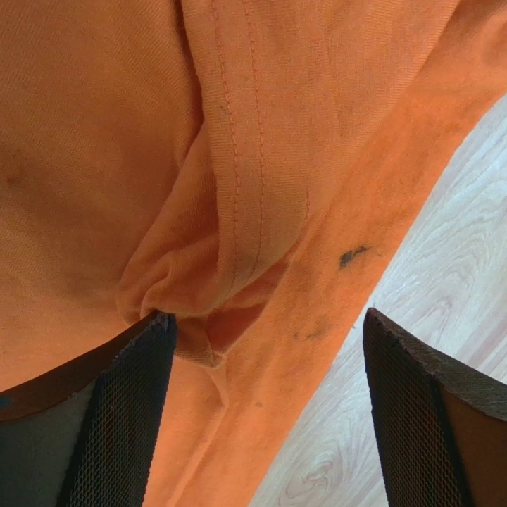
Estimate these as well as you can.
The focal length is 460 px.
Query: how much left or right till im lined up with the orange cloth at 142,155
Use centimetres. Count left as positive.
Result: 3.6
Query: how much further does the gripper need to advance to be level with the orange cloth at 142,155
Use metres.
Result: 0.024
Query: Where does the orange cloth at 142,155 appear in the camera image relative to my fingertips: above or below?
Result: above
